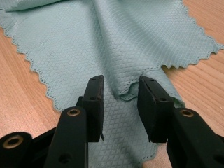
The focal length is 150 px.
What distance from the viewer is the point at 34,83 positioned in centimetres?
11.9

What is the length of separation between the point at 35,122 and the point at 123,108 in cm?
6.1

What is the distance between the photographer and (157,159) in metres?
0.093

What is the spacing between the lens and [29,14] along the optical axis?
16.1 cm

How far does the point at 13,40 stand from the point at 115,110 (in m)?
0.121

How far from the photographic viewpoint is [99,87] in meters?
0.082

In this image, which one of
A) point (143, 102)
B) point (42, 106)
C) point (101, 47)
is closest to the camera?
point (143, 102)

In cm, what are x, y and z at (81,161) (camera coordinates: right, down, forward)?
(-0.9, 2.3, 4.5)

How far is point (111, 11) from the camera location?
136 millimetres

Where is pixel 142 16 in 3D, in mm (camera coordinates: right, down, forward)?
(32, -72, 162)

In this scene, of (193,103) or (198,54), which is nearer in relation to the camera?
(193,103)

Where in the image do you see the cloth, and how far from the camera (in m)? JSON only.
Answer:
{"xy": [108, 42], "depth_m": 0.121}

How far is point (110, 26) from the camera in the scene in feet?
0.434

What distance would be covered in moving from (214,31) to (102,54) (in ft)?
0.386

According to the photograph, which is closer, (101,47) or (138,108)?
(138,108)

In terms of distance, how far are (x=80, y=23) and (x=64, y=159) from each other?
5.45 inches

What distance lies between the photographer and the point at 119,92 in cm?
9.8

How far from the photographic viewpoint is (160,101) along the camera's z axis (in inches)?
2.63
